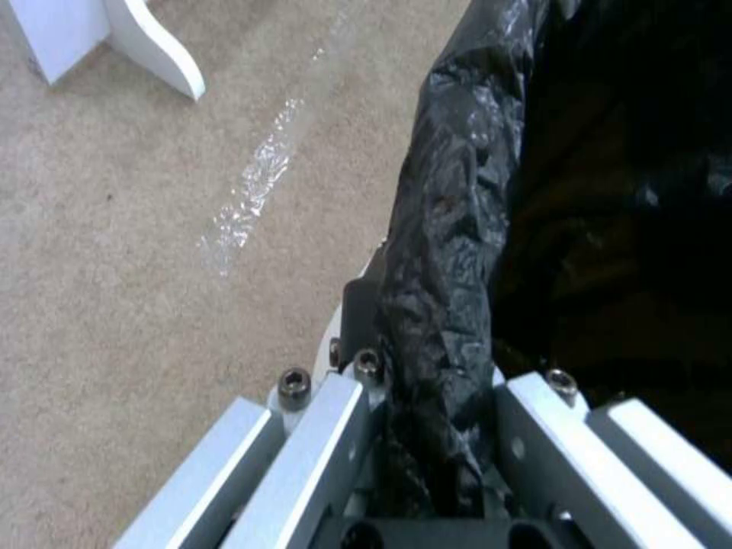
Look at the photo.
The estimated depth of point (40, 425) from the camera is 35.5 centimeters.
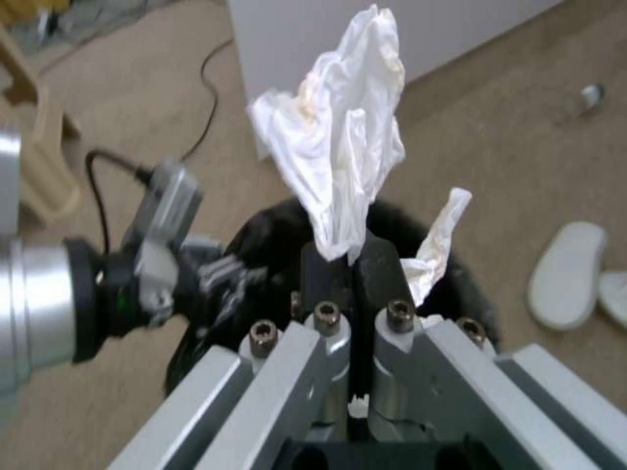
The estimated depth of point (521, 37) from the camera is 119.8 centimeters.
